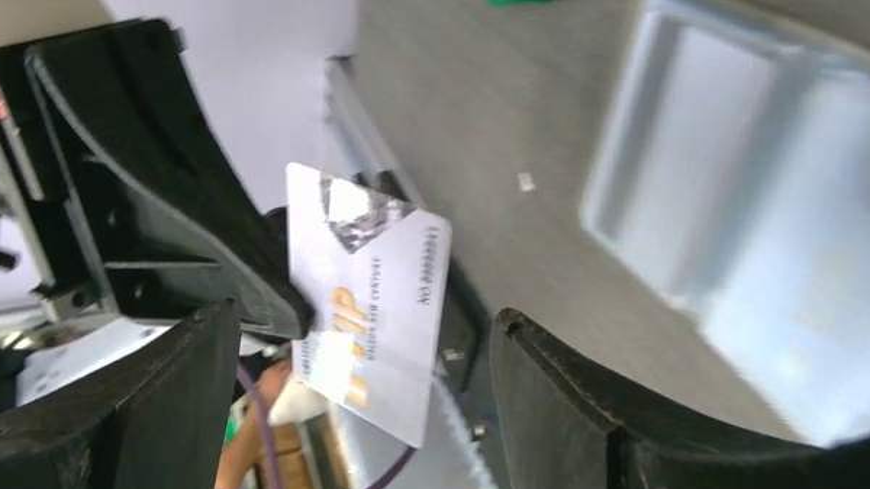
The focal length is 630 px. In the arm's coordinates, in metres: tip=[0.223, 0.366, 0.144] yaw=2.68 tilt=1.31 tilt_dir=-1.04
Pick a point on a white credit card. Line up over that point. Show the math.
White credit card: pixel (367, 241)
Spot straight below the gripper: (762, 259)
Offset right in the image ≈ -0.030 m
Offset up in the image ≈ 0.008 m
Image right, in the arm's axes = (cos(yaw), sin(yaw)) = (cos(2.68), sin(2.68)) = (-0.895, 0.445)
Image up, in the arm's axes = (-sin(yaw), cos(yaw)) = (-0.445, -0.895)
Move = offset right * image right + offset up * image up = -0.030 * (-0.895, 0.445) + 0.008 * (-0.445, -0.895) = (0.023, -0.021) m
New position = tip + move = (0.223, 0.366) + (0.023, -0.021) = (0.246, 0.345) m
Length of the move = sqrt(0.023^2 + (-0.021)^2) = 0.031 m
Lined up before the move (within 0.02 m)? 0.031 >= 0.02, so no
